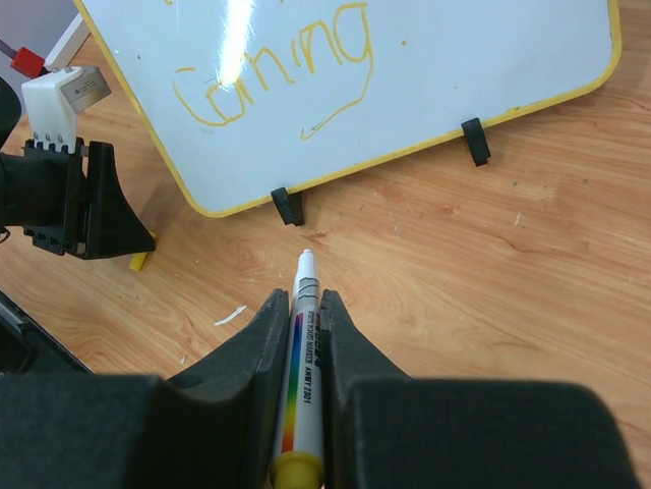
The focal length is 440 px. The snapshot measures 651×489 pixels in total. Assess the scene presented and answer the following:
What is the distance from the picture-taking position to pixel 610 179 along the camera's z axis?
0.978 ft

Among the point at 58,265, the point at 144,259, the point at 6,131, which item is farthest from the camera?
the point at 58,265

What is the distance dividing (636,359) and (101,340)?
44.0 centimetres

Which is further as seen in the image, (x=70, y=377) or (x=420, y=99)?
(x=420, y=99)

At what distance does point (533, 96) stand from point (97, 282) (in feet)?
1.459

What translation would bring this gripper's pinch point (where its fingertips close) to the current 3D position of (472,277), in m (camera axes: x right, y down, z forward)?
(0.110, 0.005, 0.161)

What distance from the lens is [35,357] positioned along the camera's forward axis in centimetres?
45.3

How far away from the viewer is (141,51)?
13.03 inches

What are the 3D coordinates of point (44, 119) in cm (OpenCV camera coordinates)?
(-22.7, -10.1, 35.0)

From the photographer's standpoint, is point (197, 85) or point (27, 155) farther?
point (27, 155)

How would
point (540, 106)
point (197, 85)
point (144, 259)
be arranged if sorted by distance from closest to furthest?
point (540, 106) < point (197, 85) < point (144, 259)

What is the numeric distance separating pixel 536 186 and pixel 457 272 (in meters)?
0.085

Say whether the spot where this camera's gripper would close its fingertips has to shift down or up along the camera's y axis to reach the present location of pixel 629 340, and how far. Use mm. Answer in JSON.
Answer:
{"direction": "down", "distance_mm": 39}

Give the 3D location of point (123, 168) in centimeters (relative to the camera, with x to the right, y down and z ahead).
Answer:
(-24.3, -9.1, 52.3)

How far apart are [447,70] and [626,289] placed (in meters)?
0.185

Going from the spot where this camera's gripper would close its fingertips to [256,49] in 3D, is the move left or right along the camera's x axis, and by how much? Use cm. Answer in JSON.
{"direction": "left", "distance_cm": 4.4}

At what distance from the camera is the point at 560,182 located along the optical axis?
1.019 ft

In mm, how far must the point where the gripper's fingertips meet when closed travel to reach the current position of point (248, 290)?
242

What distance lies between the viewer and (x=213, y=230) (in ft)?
1.398

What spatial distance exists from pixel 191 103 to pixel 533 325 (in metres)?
0.298

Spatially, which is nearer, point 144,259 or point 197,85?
point 197,85

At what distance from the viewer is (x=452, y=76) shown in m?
0.309

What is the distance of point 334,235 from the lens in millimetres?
369

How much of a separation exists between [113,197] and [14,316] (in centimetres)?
23.3

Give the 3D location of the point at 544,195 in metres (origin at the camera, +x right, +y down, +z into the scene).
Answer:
(0.157, -0.035, 0.312)

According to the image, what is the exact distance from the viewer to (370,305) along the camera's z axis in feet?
1.091

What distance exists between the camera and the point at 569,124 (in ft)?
1.065
